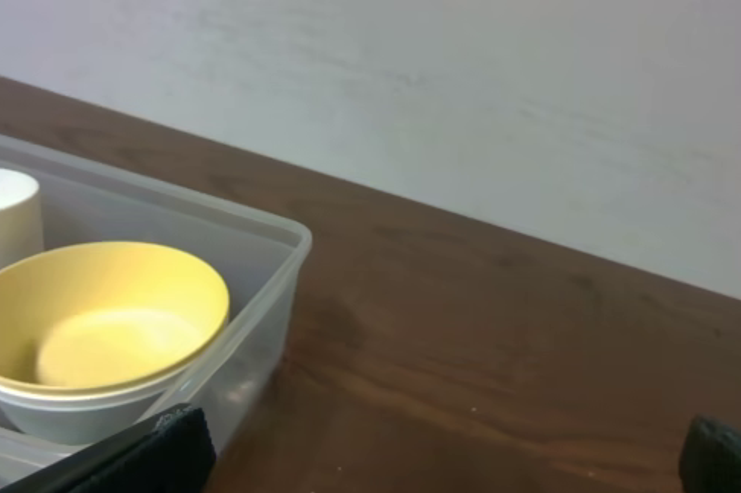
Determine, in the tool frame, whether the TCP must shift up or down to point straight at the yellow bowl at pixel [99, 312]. down
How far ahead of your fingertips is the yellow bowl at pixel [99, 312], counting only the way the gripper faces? about 17.2 cm
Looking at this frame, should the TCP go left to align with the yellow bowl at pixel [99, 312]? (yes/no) yes
